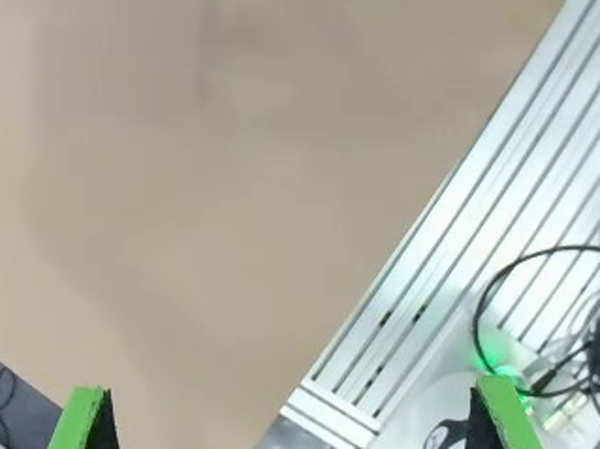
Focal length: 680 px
Between the surface at (173, 21) and the surface at (510, 113), the more distant from the lens is the surface at (510, 113).
The extra depth of the surface at (565, 434) over the surface at (271, 215) is 11.8 centimetres.
The camera's distance to the surface at (405, 132) comes out to 62.7 centimetres.
The depth of the surface at (149, 419) is 69.5 centimetres.
The surface at (565, 434) and the surface at (271, 215) sit about 45.7 centimetres from each other.
The surface at (580, 397) has a depth from the camera of 73.9 centimetres.
The surface at (405, 132) and the surface at (580, 397) are 38.6 centimetres apart.
